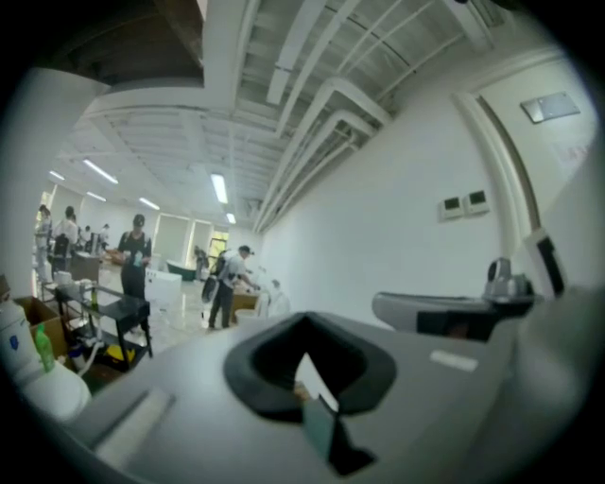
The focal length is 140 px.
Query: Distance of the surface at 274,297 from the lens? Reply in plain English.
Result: 2.17 meters.
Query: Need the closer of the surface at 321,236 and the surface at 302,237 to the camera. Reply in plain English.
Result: It's the surface at 321,236.
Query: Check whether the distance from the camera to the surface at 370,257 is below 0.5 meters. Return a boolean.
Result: False
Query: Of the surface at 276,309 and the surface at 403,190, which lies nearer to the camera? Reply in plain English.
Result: The surface at 403,190, by the look of it.
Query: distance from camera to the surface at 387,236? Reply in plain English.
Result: It's 0.73 meters away.
